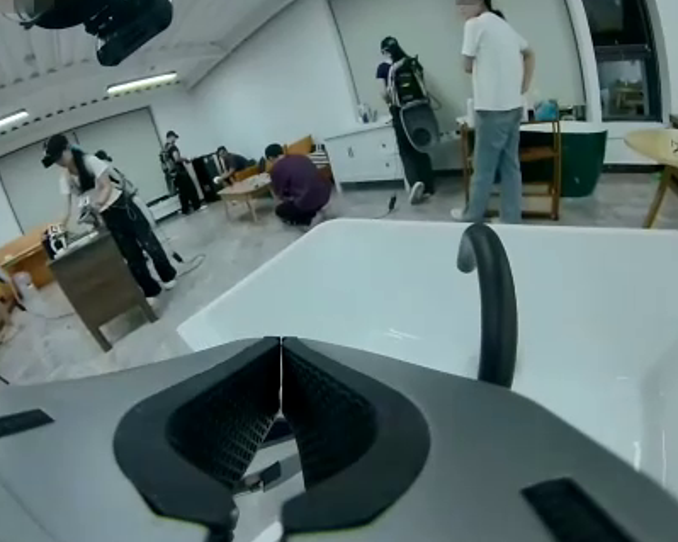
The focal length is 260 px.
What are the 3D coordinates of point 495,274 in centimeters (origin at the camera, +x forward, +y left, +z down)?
(17.6, -11.0, 0.6)

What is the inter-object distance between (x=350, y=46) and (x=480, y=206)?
2.514 meters

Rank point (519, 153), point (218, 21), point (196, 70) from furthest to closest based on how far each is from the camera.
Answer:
point (196, 70)
point (218, 21)
point (519, 153)

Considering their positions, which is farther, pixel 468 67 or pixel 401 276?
pixel 468 67

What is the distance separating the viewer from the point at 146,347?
4.654 feet

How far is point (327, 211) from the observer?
268.6cm

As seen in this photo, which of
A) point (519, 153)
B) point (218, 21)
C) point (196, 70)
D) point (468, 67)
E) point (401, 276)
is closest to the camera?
point (401, 276)

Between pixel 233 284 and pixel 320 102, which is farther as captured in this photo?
pixel 320 102

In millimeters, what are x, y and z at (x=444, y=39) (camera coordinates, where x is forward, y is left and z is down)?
(1965, -1237, -2287)

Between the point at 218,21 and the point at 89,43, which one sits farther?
the point at 218,21

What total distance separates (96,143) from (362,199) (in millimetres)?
4837

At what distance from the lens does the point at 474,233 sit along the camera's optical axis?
214mm

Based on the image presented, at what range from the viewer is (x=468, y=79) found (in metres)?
2.132

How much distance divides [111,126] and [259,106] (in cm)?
294.0

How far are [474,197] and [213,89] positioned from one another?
4885 mm

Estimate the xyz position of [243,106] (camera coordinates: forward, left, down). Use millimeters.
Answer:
(3613, 1596, -2836)

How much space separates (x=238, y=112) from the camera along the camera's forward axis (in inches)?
148.18

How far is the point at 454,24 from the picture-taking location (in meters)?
1.816

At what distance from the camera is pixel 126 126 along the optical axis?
3.242 meters

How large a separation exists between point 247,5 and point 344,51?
150.5 centimetres

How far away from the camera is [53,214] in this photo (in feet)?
9.257

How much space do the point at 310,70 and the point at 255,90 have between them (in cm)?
116.1

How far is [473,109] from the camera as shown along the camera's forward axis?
4.740ft
